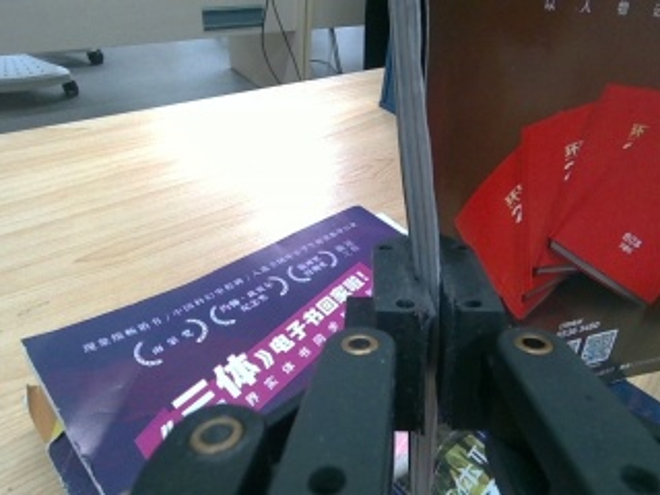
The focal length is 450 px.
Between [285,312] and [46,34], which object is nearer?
[285,312]

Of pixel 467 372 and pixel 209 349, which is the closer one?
pixel 467 372

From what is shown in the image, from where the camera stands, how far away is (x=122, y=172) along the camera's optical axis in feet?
1.152

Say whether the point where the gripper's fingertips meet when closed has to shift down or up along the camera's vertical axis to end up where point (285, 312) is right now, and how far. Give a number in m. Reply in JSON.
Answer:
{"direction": "down", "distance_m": 0.023}

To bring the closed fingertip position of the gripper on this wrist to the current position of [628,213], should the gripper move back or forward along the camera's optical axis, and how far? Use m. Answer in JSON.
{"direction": "forward", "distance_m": 0.035}

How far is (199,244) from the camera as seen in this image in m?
0.294

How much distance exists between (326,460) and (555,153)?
12.1 centimetres

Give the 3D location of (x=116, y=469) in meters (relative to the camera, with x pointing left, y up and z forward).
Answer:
(0.072, -0.075, 0.157)

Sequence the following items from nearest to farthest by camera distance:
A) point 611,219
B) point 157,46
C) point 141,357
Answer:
point 611,219 < point 141,357 < point 157,46

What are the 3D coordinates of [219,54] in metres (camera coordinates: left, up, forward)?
(0.501, 0.886, 2.105)

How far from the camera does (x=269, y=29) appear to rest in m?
1.481

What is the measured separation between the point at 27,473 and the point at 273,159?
0.872ft

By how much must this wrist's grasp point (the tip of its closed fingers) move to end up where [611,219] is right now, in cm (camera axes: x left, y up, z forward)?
(-7.8, 1.7, 3.5)

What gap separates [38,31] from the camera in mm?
1228

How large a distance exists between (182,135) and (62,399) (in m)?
0.283

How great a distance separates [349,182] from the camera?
36.5cm

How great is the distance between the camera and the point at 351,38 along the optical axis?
196.3cm

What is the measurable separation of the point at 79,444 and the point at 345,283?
12.6cm

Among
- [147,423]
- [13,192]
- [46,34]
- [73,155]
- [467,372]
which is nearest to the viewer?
[467,372]

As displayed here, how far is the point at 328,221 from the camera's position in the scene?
0.269 meters

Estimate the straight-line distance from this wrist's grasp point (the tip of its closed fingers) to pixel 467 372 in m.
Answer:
0.037

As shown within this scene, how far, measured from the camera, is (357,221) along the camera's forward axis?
0.889 ft

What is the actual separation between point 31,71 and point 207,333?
1.794m

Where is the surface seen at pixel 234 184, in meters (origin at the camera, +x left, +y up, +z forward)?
(0.072, 0.048, 0.350)

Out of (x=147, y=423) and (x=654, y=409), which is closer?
(x=147, y=423)

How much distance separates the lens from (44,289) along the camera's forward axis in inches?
10.11
